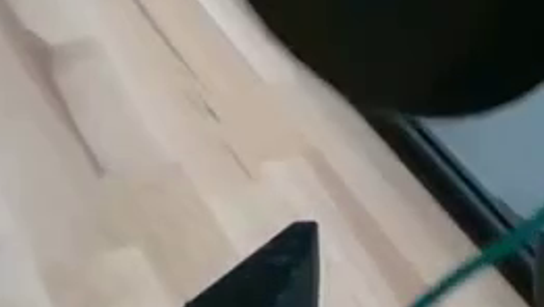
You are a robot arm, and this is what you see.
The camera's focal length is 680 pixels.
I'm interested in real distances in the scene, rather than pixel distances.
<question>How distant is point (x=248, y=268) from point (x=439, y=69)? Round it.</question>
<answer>4 centimetres.</answer>
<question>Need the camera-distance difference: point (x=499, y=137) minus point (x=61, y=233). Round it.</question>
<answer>163 centimetres.</answer>
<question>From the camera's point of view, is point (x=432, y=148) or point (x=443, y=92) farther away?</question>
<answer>Point (x=432, y=148).</answer>
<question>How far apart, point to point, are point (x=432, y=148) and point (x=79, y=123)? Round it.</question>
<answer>21 centimetres.</answer>
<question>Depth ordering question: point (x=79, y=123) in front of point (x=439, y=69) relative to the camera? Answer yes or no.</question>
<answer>No.</answer>
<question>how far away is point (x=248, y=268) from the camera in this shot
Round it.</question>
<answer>9 centimetres.</answer>
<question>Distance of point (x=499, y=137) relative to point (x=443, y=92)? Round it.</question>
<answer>196 centimetres.</answer>
